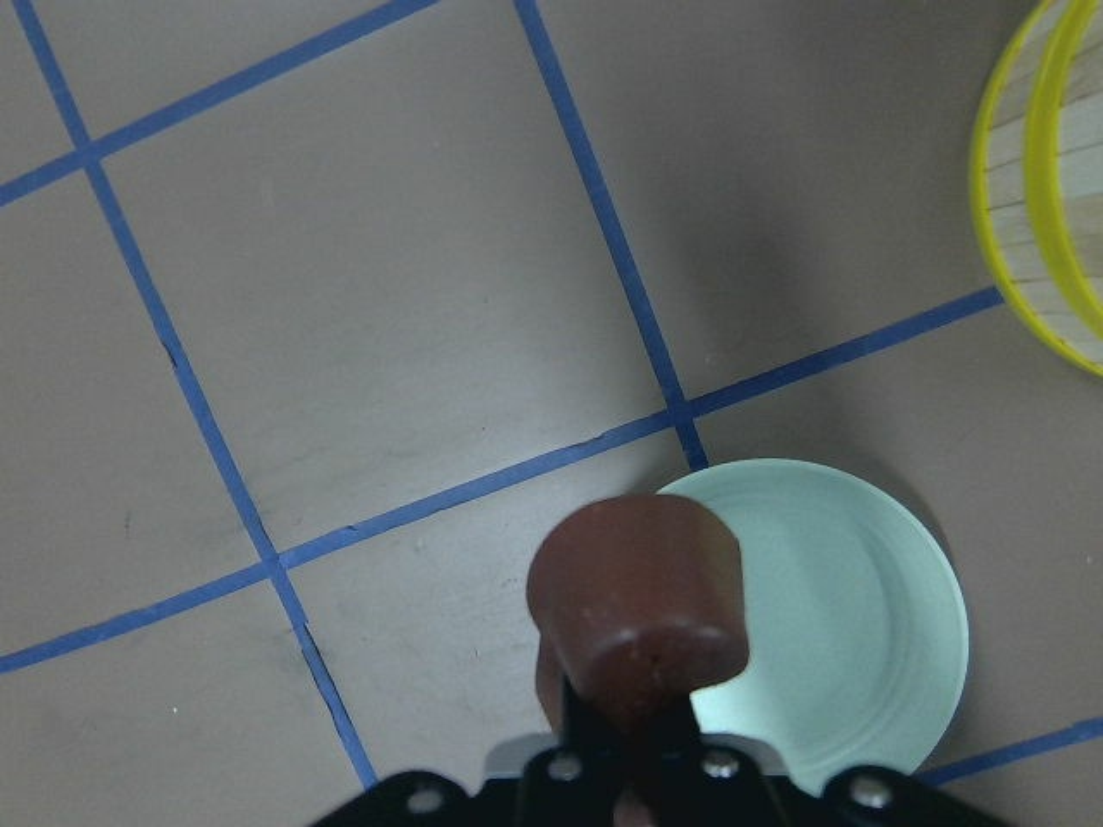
gripper opening for the bun	0.041 metres
viewer distance to the bun	0.139 metres
